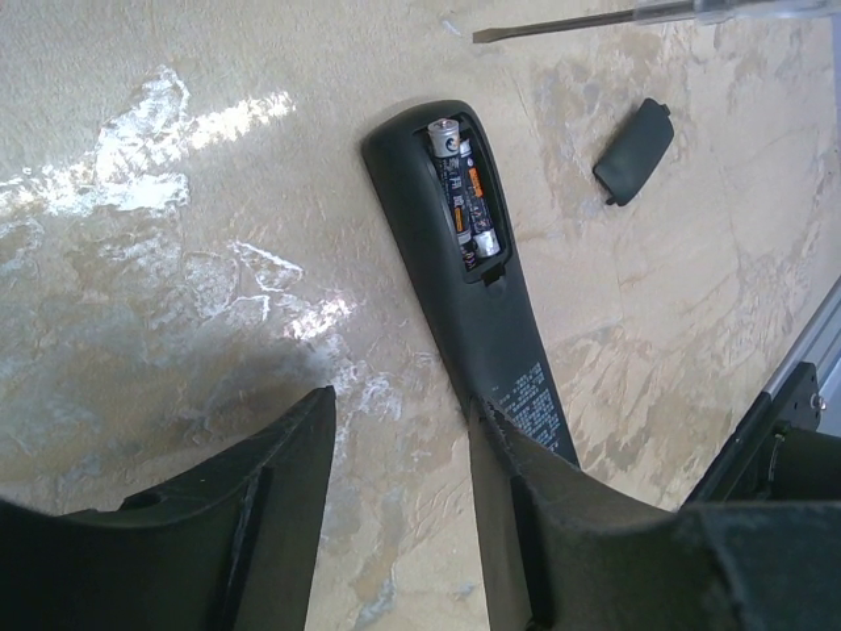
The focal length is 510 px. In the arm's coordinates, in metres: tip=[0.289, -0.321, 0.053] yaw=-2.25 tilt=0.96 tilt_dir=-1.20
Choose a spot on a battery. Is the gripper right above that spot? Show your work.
Battery: pixel (482, 230)
Where the gripper would land: (338, 383)
Gap right in the picture ≈ 0.046 m
Gap up in the picture ≈ 0.055 m
Picture right, in the arm's axes = (cos(yaw), sin(yaw)) = (cos(-2.25), sin(-2.25)) = (-0.628, -0.778)
Picture up, in the arm's axes = (-sin(yaw), cos(yaw)) = (0.778, -0.628)
Move = gap right · picture right + gap up · picture up = 0.046 · (-0.628, -0.778) + 0.055 · (0.778, -0.628) = (0.014, -0.070) m
Target = tip + move = (0.289, -0.321) + (0.014, -0.070) = (0.303, -0.391) m
Distance to move = √(0.014² + (-0.070)²) = 0.071 m
Lined up (within 0.02 m)? 0.071 ≥ 0.02, so no
